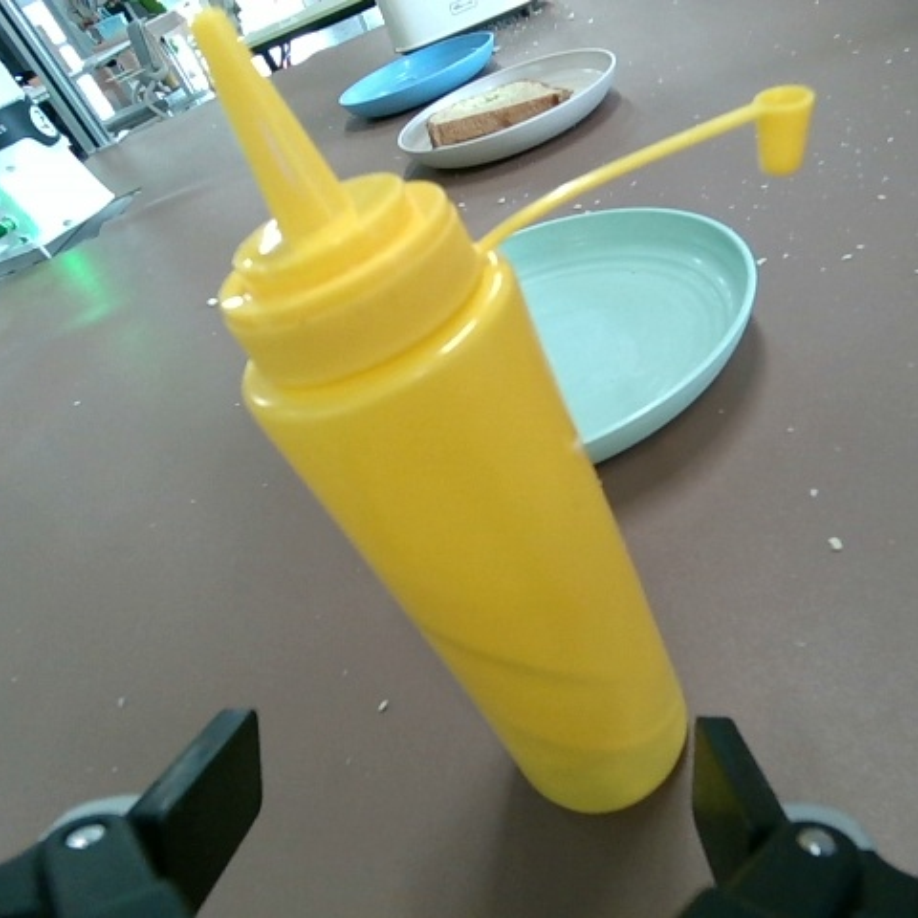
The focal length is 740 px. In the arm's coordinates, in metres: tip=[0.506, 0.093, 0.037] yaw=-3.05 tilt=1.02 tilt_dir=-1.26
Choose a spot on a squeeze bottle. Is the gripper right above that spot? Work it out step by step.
Squeeze bottle: pixel (454, 498)
Spot straight below the gripper: (484, 731)
Gap right in the picture ≈ 0.024 m, ignoring height (the point only appears left of the landing spot because of the viewpoint)
Gap up in the picture ≈ -0.002 m
Picture right, in the arm's axes = (cos(yaw), sin(yaw)) = (cos(-3.05), sin(-3.05)) = (-0.996, -0.091)
Picture up, in the arm's axes = (-sin(yaw), cos(yaw)) = (0.091, -0.996)
Move = gap right × picture right + gap up × picture up = 0.024 × (-0.996, -0.091) + (-0.002) × (0.091, -0.996) = (-0.024, 0.000) m
Goal = tip + move = (0.506, 0.093) + (-0.024, 0.000) = (0.482, 0.093) m
Length of the move = √((-0.024)² + 0.000²) = 0.024 m
Lined up (within 0.02 m)? 0.024 ≥ 0.02, so no
